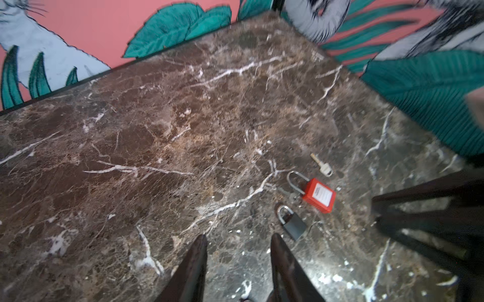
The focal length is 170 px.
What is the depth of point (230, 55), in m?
0.45
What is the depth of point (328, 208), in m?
0.29
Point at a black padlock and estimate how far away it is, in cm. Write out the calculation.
Position in the image: (295, 227)
Edge pixels: (283, 227), (297, 215)
Apparent size = sqrt((297 - 283)^2 + (227 - 215)^2) = 18 px
Actual size ≈ 3.1 cm
Depth = focal length * actual size / apparent size = 170 * 3.1 / 18 = 29.3 cm
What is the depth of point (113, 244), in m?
0.24
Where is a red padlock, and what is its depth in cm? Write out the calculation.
Position in the image: (318, 195)
Edge pixels: (304, 200), (318, 180)
Apparent size = sqrt((318 - 304)^2 + (200 - 180)^2) = 24 px
Actual size ≈ 4.3 cm
Depth = focal length * actual size / apparent size = 170 * 4.3 / 24 = 30.5 cm
